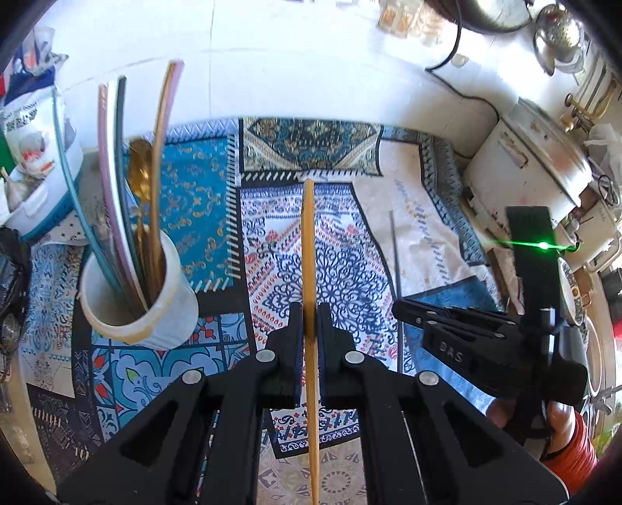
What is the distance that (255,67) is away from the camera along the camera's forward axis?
248mm

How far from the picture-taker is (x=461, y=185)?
0.390 metres

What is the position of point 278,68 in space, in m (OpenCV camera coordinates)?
(-0.046, -0.250, 0.256)

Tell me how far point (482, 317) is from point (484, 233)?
33.1cm

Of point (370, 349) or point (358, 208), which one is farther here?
point (358, 208)

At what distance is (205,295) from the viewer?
22.7 cm

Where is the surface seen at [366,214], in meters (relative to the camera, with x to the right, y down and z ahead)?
(0.079, -0.051, 0.336)

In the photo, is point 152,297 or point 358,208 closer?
point 152,297

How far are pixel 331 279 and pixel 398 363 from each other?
124 millimetres

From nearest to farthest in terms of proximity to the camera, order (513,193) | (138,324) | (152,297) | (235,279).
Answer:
(138,324)
(152,297)
(235,279)
(513,193)

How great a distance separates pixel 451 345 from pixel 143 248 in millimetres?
215

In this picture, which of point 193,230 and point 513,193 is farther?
point 513,193

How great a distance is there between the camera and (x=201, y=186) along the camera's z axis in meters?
0.300

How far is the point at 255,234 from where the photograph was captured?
0.279 meters

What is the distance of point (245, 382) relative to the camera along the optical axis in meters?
0.065

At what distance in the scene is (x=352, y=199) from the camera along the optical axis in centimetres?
34.5

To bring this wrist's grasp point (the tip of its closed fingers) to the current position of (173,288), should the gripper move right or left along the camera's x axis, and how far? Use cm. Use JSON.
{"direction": "left", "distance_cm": 9.1}

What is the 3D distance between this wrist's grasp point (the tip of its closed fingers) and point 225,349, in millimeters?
126

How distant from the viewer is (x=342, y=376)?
2.80 inches

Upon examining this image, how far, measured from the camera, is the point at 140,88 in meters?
0.212

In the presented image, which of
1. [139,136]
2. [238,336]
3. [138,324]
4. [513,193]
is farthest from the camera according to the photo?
[513,193]

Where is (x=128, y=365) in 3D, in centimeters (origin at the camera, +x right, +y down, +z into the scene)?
(-18.4, 11.6, 16.6)

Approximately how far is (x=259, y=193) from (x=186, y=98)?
0.187m

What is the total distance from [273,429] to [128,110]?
0.448 m

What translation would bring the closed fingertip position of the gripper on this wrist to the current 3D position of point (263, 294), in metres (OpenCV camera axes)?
(-0.050, 0.012, 0.113)

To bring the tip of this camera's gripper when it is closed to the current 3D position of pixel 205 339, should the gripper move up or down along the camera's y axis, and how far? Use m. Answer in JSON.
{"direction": "down", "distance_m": 0.052}

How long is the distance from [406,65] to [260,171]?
29.2 cm
